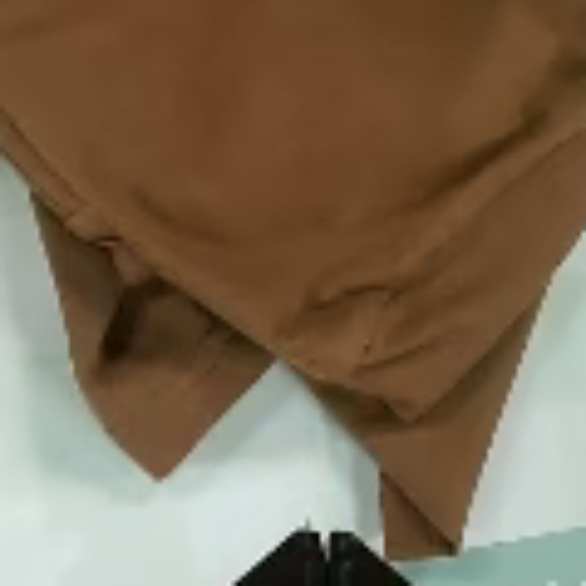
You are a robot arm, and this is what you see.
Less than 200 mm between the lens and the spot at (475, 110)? No.
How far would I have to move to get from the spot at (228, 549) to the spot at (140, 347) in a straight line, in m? 0.065 m.
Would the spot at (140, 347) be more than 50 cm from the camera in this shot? No.
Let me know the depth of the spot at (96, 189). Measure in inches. 12.9 in.
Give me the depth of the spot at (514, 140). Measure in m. 0.352 m.
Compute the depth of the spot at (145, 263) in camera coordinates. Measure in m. 0.338 m.
